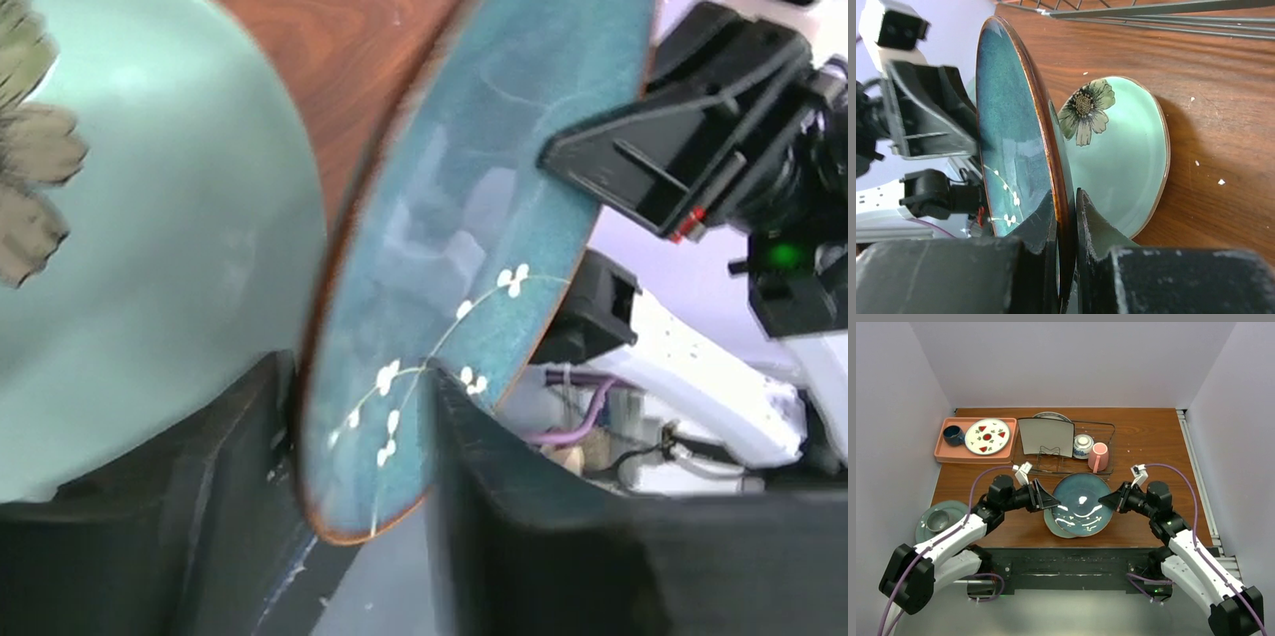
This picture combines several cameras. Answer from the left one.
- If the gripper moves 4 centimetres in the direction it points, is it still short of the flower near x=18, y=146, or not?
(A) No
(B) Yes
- B
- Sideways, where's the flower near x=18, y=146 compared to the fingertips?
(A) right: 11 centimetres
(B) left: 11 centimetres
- B
